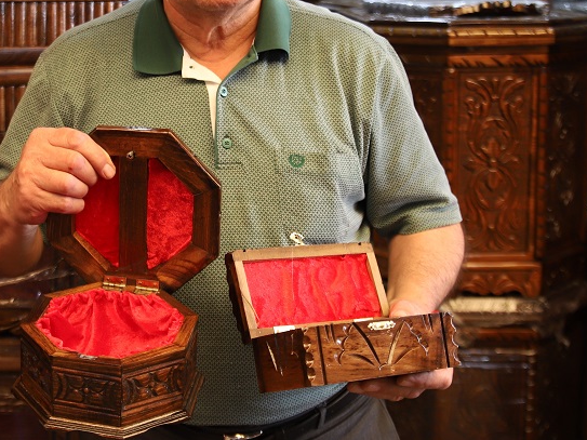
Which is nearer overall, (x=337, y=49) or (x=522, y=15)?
(x=337, y=49)

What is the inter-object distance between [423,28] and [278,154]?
1.41 meters

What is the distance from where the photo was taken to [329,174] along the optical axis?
188 centimetres

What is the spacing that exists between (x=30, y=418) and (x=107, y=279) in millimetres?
1475

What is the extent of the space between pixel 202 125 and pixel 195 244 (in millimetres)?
240

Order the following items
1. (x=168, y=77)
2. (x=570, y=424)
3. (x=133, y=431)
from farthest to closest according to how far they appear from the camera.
(x=570, y=424) > (x=168, y=77) > (x=133, y=431)

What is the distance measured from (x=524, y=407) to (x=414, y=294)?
1677mm

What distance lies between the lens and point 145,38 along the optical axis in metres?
1.90

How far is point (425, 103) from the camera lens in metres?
3.22

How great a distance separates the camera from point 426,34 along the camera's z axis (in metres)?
3.13

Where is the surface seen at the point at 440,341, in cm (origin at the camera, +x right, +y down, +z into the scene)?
(23, 19, 169)

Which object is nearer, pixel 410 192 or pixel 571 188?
pixel 410 192

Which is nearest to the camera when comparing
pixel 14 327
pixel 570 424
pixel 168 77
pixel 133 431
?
pixel 133 431

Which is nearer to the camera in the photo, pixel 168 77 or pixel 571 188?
pixel 168 77

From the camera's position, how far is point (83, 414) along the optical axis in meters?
1.59

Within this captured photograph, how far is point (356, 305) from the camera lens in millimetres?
1819

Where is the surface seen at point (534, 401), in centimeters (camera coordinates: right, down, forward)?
(74, 56, 343)

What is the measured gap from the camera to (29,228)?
5.84 feet

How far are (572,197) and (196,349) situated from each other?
6.56ft

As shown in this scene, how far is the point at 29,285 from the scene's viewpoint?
305 cm

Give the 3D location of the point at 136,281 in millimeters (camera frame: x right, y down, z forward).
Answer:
(-265, 105, 1768)

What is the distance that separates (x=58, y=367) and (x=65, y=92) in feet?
1.88

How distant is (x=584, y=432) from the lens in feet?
12.3
